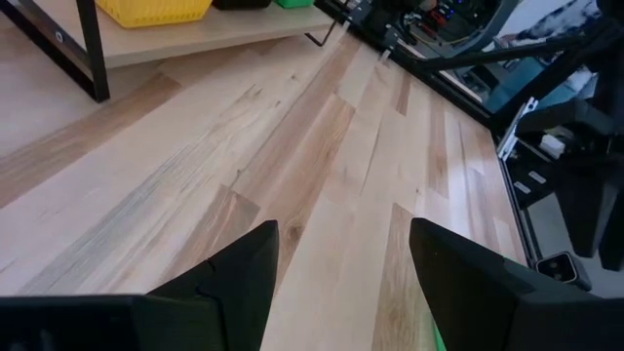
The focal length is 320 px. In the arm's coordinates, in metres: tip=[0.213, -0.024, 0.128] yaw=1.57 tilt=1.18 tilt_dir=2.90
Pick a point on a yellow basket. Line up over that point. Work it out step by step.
Yellow basket: pixel (135, 14)
Spot straight below the gripper: (219, 343)
Error right in the picture: about -0.138 m
Error up in the picture: about 0.214 m
Picture right, in the arm's axes = (cos(yaw), sin(yaw)) = (cos(1.57), sin(1.57)) = (0.001, 1.000)
Picture up, in the arm's axes = (-sin(yaw), cos(yaw)) = (-1.000, 0.001)
Move = error right * picture right + error up * picture up = -0.138 * (0.001, 1.000) + 0.214 * (-1.000, 0.001) = (-0.214, -0.138) m
Goal = tip + move = (0.213, -0.024) + (-0.214, -0.138) = (-0.001, -0.162) m
Distance to move = sqrt((-0.214)^2 + (-0.138)^2) = 0.255 m
Lined up before moving (within 0.02 m)? 0.255 >= 0.02, so no
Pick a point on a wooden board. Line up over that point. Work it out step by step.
Wooden board: pixel (228, 28)
Spot straight below the gripper: (219, 343)
Error right in the picture: about -0.071 m (as if seen from straight overhead; perspective puts the point's pixel right of the landing spot)
Error up in the picture: about 0.303 m
Picture right, in the arm's axes = (cos(yaw), sin(yaw)) = (cos(1.57), sin(1.57)) = (0.001, 1.000)
Picture up, in the arm's axes = (-sin(yaw), cos(yaw)) = (-1.000, 0.001)
Move = error right * picture right + error up * picture up = -0.071 * (0.001, 1.000) + 0.303 * (-1.000, 0.001) = (-0.303, -0.071) m
Goal = tip + move = (0.213, -0.024) + (-0.303, -0.071) = (-0.090, -0.095) m
Distance to move = sqrt((-0.303)^2 + (-0.071)^2) = 0.311 m
Lined up before moving (within 0.02 m)? 0.311 >= 0.02, so no
